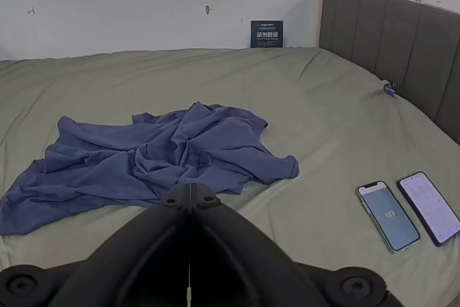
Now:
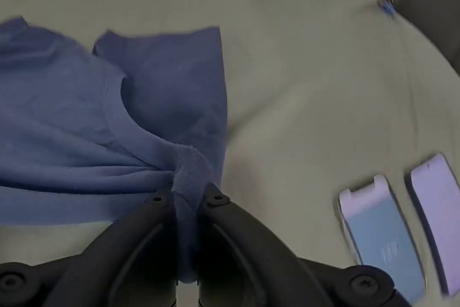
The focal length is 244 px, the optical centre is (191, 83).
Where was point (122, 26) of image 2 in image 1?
[227, 105]
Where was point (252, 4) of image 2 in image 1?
[304, 95]
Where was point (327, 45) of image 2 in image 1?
[349, 118]
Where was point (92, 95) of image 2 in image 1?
[234, 136]
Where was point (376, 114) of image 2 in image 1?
[377, 151]
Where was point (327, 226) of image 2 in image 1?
[352, 198]
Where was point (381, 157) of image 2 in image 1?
[380, 171]
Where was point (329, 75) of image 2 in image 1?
[350, 133]
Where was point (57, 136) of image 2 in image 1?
[221, 153]
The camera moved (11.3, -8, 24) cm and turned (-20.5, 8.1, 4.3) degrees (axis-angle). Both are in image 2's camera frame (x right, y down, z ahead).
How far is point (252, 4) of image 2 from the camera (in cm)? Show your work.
In image 1: (304, 95)
Lens distortion: too large to triangulate
Depth by eye: about 40.8 cm
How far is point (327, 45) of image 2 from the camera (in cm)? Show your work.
In image 1: (349, 118)
Lens distortion: too large to triangulate
Depth by eye: about 31.7 cm
